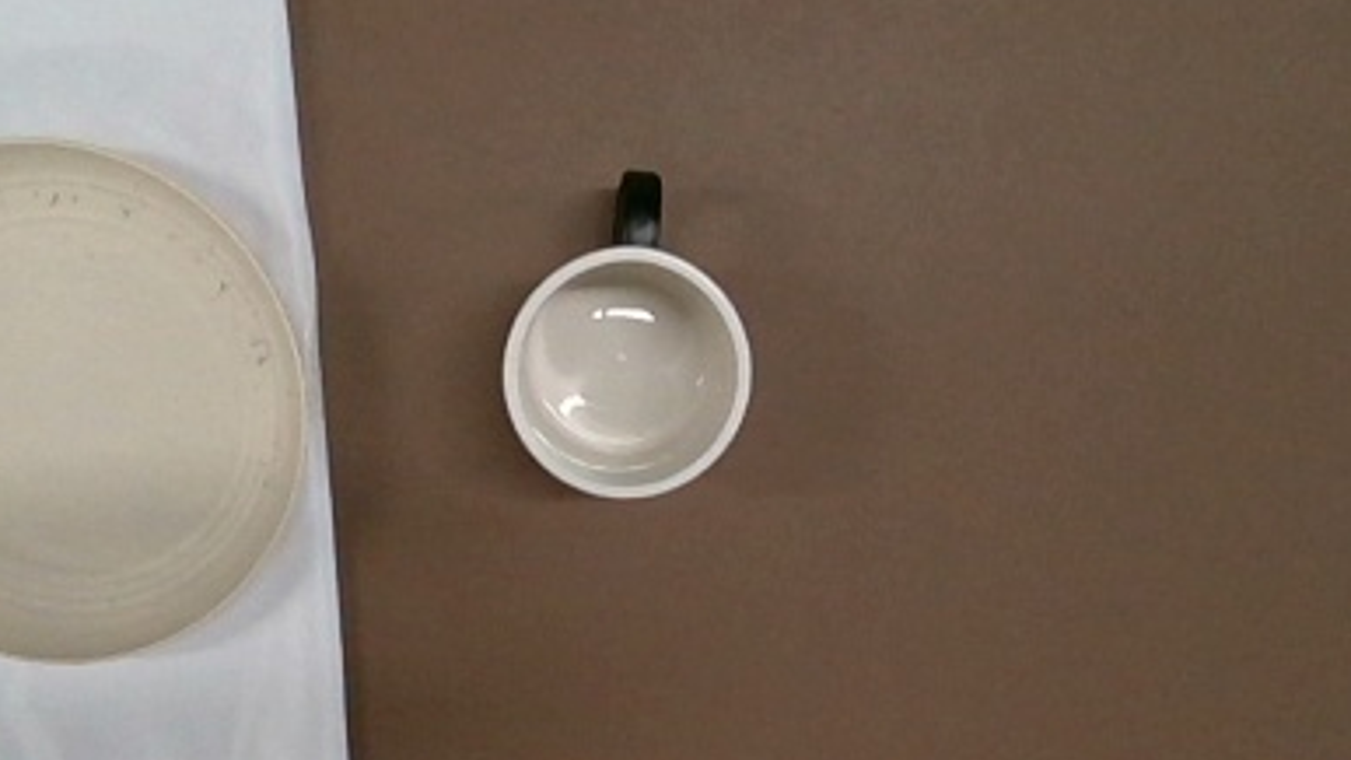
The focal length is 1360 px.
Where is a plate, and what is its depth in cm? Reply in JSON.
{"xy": [40, 358], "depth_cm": 59.7}
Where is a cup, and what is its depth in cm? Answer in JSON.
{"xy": [624, 358], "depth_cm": 59.3}
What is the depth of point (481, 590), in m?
0.62
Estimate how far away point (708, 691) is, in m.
0.63
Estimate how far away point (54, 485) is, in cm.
60.7
